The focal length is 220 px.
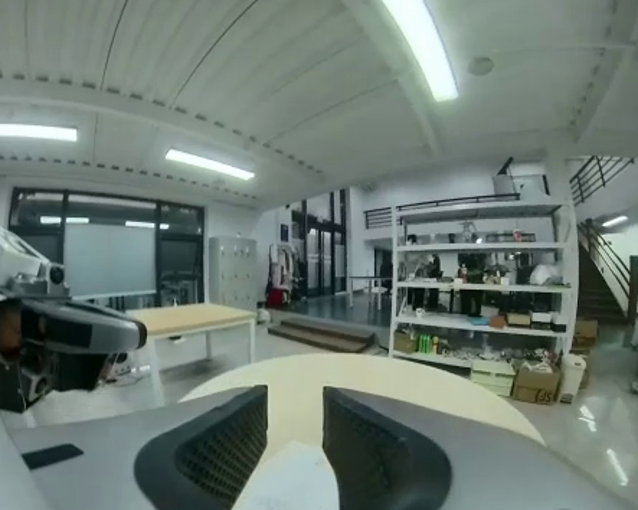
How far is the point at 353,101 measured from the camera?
2060 mm

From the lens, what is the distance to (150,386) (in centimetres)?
155.0

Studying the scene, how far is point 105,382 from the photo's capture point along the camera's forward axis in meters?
1.374

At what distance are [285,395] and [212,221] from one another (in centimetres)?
436.9

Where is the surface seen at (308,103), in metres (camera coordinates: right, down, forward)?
(-0.073, -1.590, 2.070)

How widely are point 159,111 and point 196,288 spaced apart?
340.1 centimetres

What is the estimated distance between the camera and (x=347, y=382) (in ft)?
2.264

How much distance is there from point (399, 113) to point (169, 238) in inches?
167.41

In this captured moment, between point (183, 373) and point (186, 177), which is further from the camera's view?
point (186, 177)

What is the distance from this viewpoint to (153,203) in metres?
3.473

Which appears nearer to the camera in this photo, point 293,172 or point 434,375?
point 434,375

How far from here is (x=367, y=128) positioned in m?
2.535

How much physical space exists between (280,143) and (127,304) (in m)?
3.743

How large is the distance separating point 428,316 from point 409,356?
0.532 m

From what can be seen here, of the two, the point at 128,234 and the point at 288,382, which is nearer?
the point at 288,382

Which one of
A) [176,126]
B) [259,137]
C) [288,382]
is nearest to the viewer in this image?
[288,382]

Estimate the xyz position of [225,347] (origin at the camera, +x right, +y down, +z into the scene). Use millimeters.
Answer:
(-1388, 1378, 2869)

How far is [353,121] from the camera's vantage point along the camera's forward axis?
7.893 ft

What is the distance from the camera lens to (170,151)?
2000mm

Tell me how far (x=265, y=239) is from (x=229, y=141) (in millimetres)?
3128

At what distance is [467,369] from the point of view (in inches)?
79.87

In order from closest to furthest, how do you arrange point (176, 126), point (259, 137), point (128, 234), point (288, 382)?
point (288, 382) → point (176, 126) → point (259, 137) → point (128, 234)

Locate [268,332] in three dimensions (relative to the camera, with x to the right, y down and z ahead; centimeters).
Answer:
(-92.9, 143.3, 380.2)
